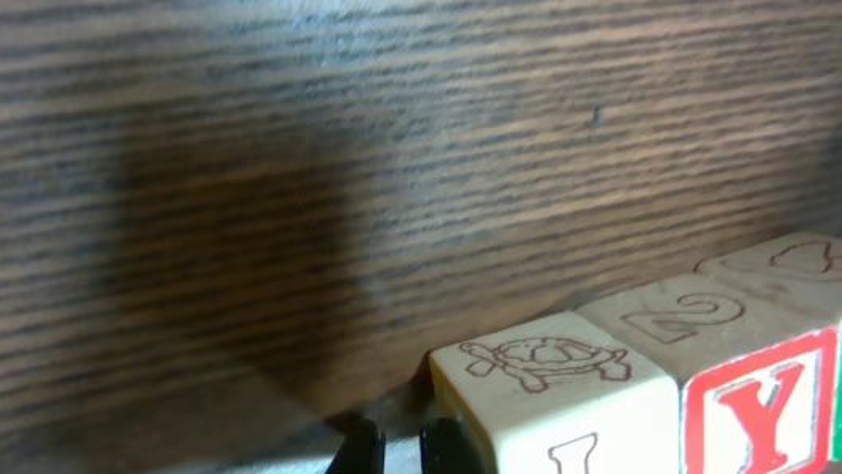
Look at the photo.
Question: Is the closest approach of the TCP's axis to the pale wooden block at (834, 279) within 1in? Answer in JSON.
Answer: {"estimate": false}

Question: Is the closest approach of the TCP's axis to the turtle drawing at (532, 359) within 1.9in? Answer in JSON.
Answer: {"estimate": true}

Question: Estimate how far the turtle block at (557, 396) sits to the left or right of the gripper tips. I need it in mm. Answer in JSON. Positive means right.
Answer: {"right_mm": 25}

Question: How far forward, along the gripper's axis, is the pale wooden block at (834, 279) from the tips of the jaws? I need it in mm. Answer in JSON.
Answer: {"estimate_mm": 11}

